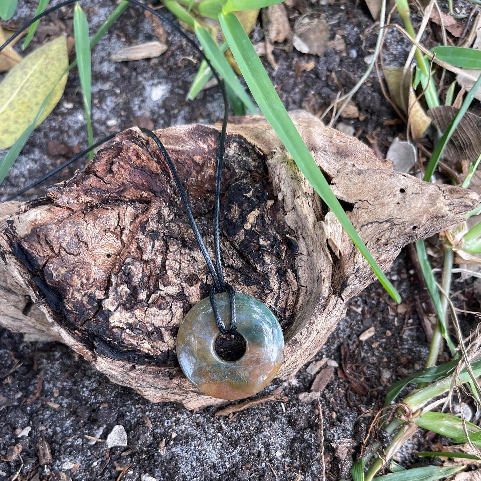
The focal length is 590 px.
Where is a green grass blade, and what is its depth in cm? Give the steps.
Position in the image: (288, 131)
Endpoints: (219, 16), (396, 299)
Size in the image = sqrt((396 - 219)**2 + (299 - 16)**2) = 334 px
Actual size ~ 11.4 cm
Distance = focal length * actual size / size in the image = 590 * 11.4 / 334 = 20.1 cm
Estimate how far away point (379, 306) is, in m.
0.269
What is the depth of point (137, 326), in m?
0.207
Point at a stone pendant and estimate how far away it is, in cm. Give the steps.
Position in the image: (223, 369)
Endpoints: (177, 352), (283, 344)
Size in the image = sqrt((283 - 177)**2 + (352 - 344)**2) = 106 px
Actual size ~ 3.8 cm
Distance = focal length * actual size / size in the image = 590 * 3.8 / 106 = 21.2 cm
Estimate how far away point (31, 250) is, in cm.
20.2
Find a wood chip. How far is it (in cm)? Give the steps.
Position in the image: (250, 404)
Endpoints: (215, 413), (286, 395)
Size in the image = sqrt((286 - 215)**2 + (413 - 395)**2) = 73 px
Actual size ~ 2.9 cm
Distance = focal length * actual size / size in the image = 590 * 2.9 / 73 = 23.4 cm
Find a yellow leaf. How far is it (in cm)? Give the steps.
Position in the image: (407, 99)
Endpoints: (390, 67), (423, 135)
Size in the image = sqrt((423 - 390)**2 + (135 - 67)**2) = 76 px
Actual size ~ 3.7 cm
Distance = focal length * actual size / size in the image = 590 * 3.7 / 76 = 28.7 cm
